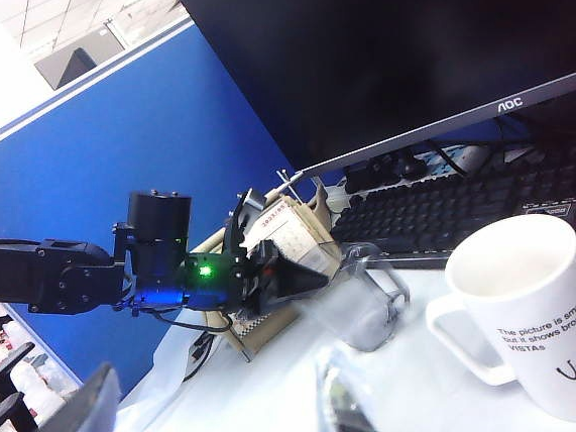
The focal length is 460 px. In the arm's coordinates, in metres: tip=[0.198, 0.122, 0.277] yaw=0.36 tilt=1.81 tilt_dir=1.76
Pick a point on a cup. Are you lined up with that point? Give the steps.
Cup: pixel (511, 273)
Going straight down, the gripper lands: below the image
Offset right in the image ~ 0.113 m
Offset up in the image ~ 0.228 m
Image right, in the arm's axes = (cos(yaw), sin(yaw)) = (cos(0.36), sin(0.36)) = (0.936, 0.352)
Image up, in the arm's axes = (-sin(yaw), cos(yaw)) = (-0.352, 0.936)
Move = offset right * image right + offset up * image up = 0.113 * (0.936, 0.352) + 0.228 * (-0.352, 0.936) = (0.026, 0.253) m
Target = tip + move = (0.198, 0.122) + (0.026, 0.253) = (0.224, 0.375) m
Length of the move = sqrt(0.026**2 + 0.253**2) = 0.254 m
Lined up (within 0.02 m)? 0.254 >= 0.02, so no
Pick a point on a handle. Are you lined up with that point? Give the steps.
Handle: pixel (493, 375)
Going straight down, the gripper lands: below the image
Offset right in the image ~ 0.064 m
Offset up in the image ~ 0.235 m
Image right, in the arm's axes = (cos(yaw), sin(yaw)) = (cos(0.36), sin(0.36)) = (0.936, 0.352)
Image up, in the arm's axes = (-sin(yaw), cos(yaw)) = (-0.352, 0.936)
Move = offset right * image right + offset up * image up = 0.064 * (0.936, 0.352) + 0.235 * (-0.352, 0.936) = (-0.023, 0.242) m
Target = tip + move = (0.198, 0.122) + (-0.023, 0.242) = (0.175, 0.364) m
Length of the move = sqrt((-0.023)**2 + 0.242**2) = 0.243 m
Lined up (within 0.02 m)? 0.243 >= 0.02, so no
